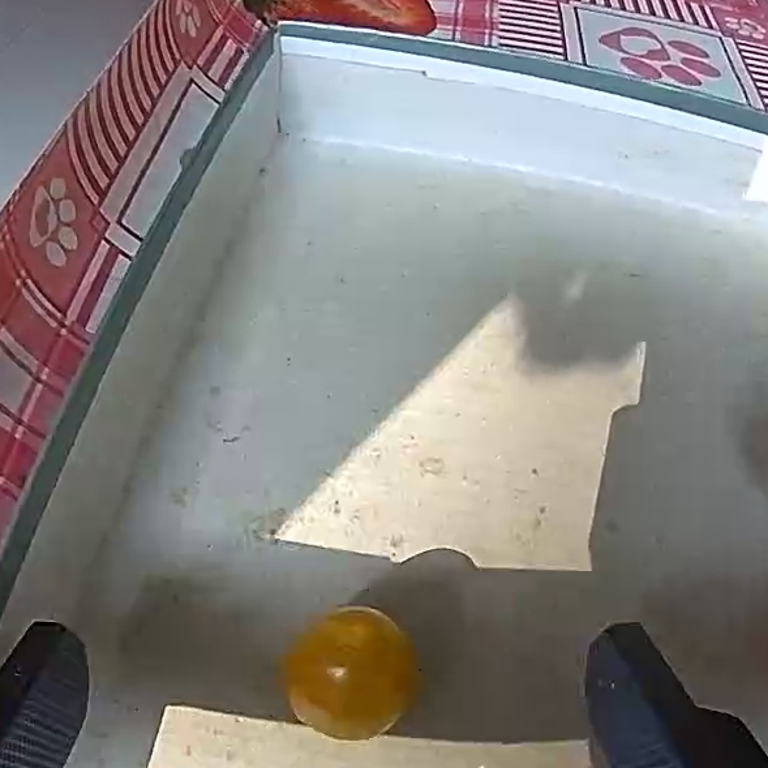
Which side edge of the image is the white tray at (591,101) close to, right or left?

Right

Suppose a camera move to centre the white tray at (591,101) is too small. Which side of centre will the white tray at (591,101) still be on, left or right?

Right

